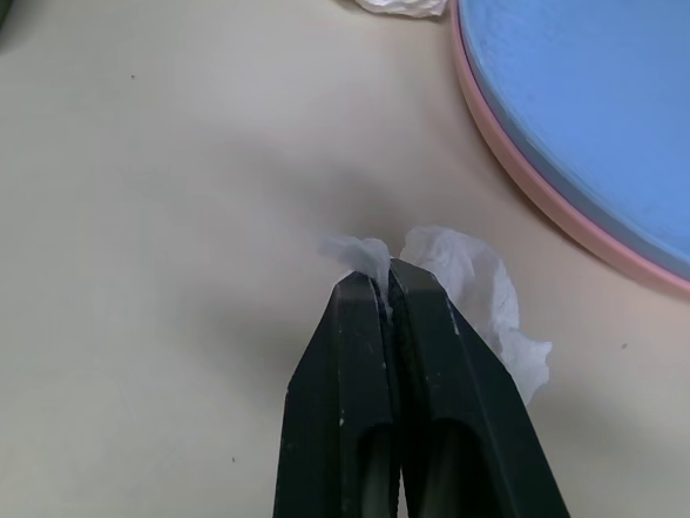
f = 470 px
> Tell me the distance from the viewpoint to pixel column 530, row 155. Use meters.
About 0.133 meters.
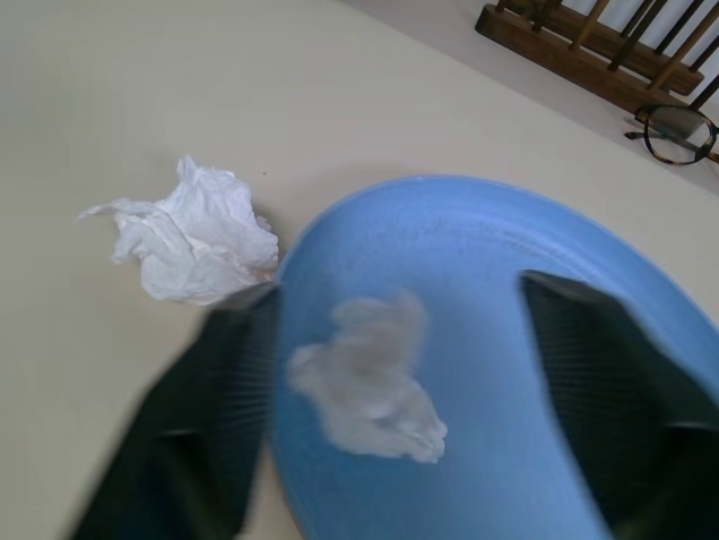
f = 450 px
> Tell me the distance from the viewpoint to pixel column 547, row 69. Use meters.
About 0.411 meters.
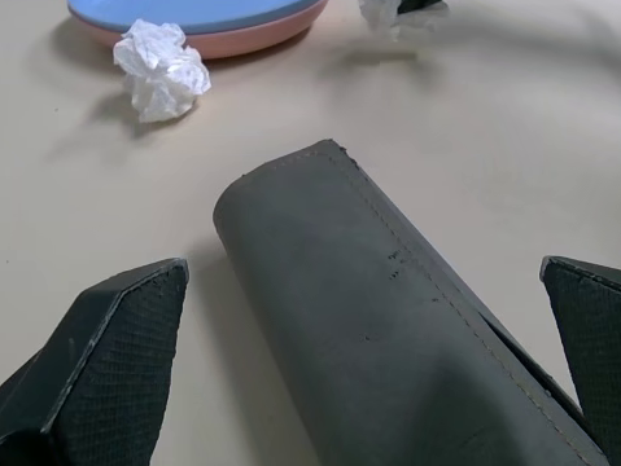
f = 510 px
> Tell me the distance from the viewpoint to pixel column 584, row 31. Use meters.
About 0.364 meters.
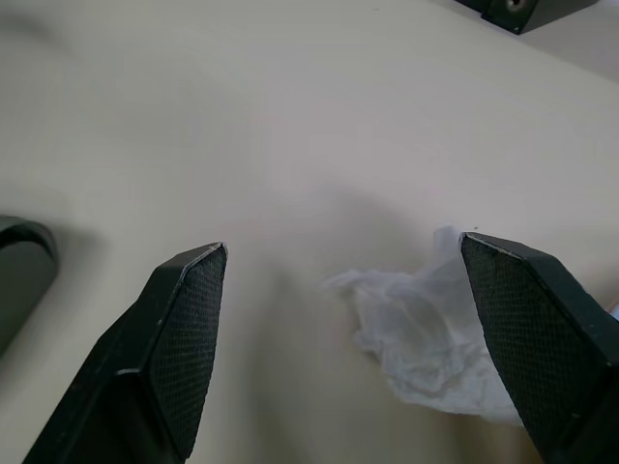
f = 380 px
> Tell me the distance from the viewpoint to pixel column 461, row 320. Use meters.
About 0.100 meters.
